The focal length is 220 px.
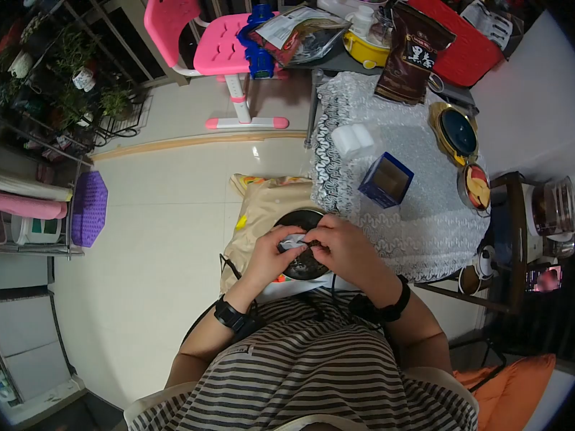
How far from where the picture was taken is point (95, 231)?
98.4cm

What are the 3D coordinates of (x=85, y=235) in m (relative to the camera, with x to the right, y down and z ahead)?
(-1.298, 0.128, 0.974)

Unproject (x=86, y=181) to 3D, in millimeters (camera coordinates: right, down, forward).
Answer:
(-1317, -228, 990)

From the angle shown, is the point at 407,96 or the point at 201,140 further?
the point at 201,140

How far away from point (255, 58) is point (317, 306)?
2.233 feet

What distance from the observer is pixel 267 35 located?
51.0 cm

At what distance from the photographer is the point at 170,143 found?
98.1 centimetres

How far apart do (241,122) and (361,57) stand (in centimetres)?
61.6

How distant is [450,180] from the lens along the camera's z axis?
1.544ft

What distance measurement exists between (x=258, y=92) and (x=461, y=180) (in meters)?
1.013

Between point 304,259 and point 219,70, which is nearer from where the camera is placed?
point 304,259

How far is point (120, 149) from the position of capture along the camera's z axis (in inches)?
39.10

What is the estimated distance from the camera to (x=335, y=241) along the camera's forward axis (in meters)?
0.305

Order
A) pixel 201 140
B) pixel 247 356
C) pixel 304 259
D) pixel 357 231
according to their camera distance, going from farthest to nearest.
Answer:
pixel 201 140
pixel 304 259
pixel 357 231
pixel 247 356

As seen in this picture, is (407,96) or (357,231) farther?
(407,96)

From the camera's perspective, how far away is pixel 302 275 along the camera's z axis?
0.470 metres

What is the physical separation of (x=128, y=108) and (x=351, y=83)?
1.115 metres

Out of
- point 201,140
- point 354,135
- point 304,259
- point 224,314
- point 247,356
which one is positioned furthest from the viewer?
point 201,140

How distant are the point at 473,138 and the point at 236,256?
2.510 feet

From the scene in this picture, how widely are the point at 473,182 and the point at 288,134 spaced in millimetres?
825

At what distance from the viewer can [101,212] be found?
3.293ft

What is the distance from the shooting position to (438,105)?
483 millimetres

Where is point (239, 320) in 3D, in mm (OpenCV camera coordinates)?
(-82, 181, 347)
